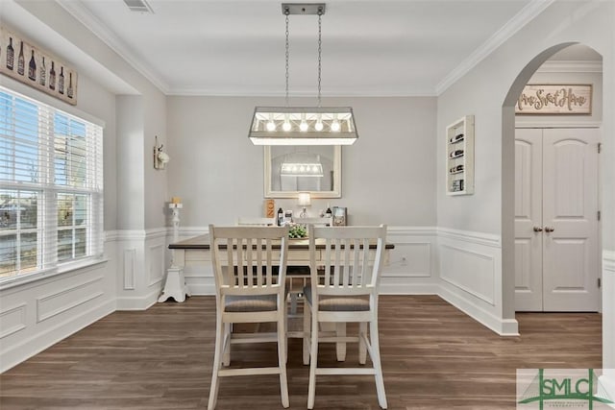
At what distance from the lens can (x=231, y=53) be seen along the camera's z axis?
3734 mm

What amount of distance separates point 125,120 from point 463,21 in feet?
11.5

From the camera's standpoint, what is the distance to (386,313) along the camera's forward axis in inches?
157

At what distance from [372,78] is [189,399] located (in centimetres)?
381

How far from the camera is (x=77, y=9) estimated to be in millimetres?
2846

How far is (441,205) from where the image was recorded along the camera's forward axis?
15.7 feet

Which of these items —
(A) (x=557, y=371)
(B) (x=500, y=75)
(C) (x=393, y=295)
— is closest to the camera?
(A) (x=557, y=371)

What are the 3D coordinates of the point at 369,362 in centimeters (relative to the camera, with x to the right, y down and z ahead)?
(45, 114, 273)

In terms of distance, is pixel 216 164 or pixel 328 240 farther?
pixel 216 164

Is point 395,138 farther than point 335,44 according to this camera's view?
Yes

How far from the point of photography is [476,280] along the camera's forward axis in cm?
382

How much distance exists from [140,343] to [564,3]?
4055mm

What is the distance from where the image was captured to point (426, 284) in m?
4.92

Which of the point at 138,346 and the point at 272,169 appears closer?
the point at 138,346

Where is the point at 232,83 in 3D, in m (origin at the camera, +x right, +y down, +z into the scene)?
(-0.93, -1.51, 4.65)

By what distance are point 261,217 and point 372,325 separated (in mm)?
2879

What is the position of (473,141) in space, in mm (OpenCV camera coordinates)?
(1709, -654, 3871)

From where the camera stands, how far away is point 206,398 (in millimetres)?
2211

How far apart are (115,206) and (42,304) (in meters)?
1.39

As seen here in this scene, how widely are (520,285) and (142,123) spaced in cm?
445

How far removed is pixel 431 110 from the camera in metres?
4.95

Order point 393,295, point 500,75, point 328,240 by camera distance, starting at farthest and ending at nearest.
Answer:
point 393,295, point 500,75, point 328,240

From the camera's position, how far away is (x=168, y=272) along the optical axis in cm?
455
